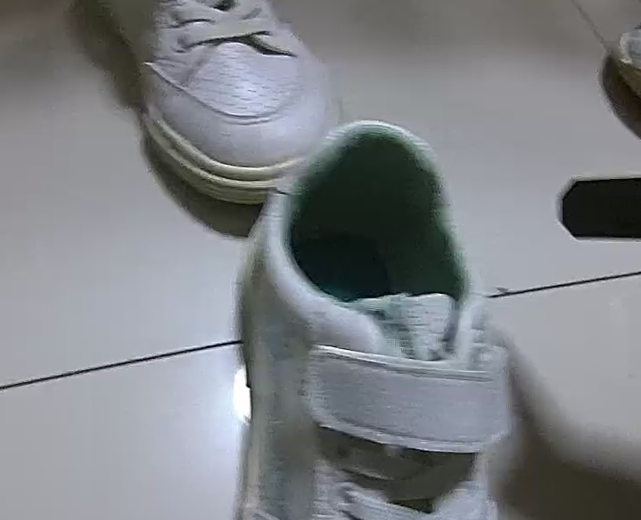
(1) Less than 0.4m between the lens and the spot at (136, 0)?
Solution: yes
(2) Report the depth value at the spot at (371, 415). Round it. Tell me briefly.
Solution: Somewhere near 0.15m.
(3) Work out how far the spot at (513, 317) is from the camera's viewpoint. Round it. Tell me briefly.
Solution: Maybe 0.25m.
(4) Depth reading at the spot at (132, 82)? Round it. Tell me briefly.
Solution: Depth: 0.28m.
